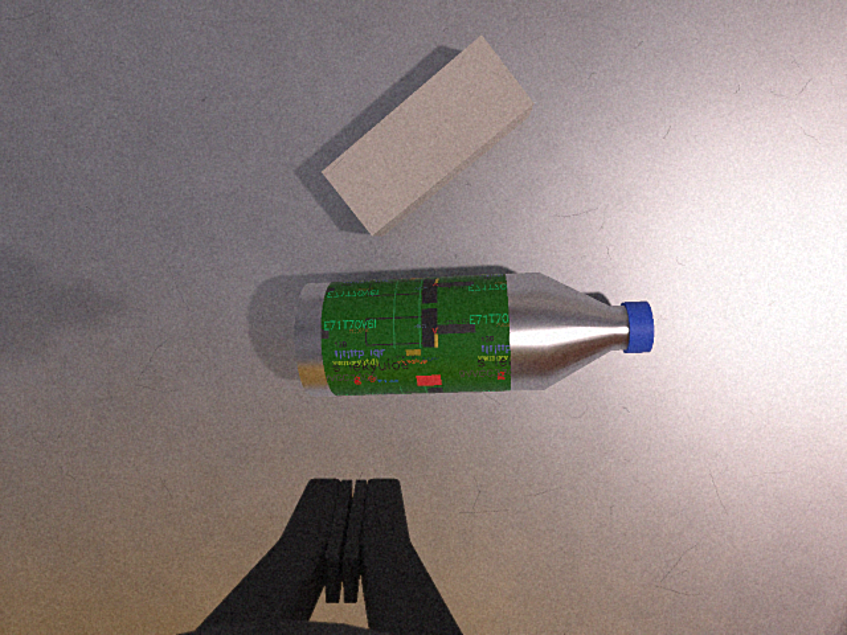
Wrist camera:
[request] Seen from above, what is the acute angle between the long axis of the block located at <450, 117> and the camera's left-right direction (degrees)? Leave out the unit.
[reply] 38
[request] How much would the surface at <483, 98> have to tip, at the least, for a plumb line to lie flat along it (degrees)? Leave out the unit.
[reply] 90
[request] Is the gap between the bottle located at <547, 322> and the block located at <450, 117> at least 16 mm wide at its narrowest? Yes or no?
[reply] Yes.
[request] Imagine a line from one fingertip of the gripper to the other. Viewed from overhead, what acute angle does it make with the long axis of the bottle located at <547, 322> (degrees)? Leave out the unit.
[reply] 4
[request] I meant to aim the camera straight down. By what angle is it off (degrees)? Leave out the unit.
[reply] 9
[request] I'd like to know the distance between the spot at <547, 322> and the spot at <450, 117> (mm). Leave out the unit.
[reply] 129
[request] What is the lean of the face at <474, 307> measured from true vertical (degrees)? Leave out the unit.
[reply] 57
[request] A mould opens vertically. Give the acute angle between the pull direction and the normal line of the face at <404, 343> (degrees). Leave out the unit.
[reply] 2
